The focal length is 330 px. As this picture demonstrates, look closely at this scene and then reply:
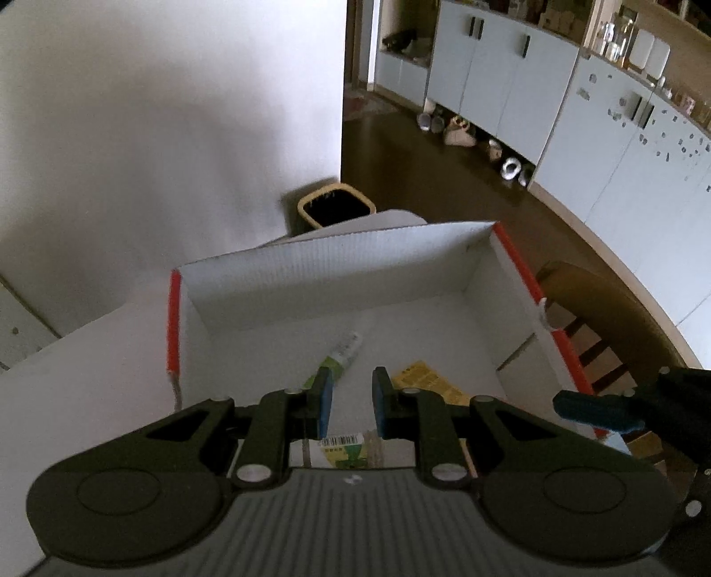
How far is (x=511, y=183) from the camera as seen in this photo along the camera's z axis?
5.753ft

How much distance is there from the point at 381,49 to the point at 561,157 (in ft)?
5.465

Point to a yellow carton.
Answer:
(427,382)

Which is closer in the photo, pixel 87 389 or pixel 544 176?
pixel 87 389

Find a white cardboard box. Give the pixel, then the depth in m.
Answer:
(338,275), 0.283 m

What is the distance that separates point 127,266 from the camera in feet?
3.028

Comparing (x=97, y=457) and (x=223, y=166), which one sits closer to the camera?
(x=97, y=457)

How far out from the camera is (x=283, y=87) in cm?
81.3

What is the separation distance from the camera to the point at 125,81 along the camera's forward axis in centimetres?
53.3

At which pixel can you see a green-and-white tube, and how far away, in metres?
(345, 351), 0.290 metres

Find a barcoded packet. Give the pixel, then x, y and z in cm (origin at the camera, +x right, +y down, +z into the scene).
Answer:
[345,448], at (-0.5, 11.0, 21.6)

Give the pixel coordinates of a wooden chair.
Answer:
(578, 320)

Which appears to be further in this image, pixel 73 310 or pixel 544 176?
pixel 544 176

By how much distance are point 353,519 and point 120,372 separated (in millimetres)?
337

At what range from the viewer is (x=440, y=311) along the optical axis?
0.331 metres

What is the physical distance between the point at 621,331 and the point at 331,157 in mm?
1053

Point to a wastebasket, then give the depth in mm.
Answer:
(336, 209), 1179 mm

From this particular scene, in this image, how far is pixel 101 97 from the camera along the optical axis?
0.523 meters

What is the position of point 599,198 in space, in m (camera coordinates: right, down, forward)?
(1.264, -0.488, 1.296)

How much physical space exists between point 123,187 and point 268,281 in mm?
798

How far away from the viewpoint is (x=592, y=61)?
0.939 metres

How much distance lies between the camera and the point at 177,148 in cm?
76.5

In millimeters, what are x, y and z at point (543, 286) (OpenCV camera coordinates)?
(252, -9, 386)
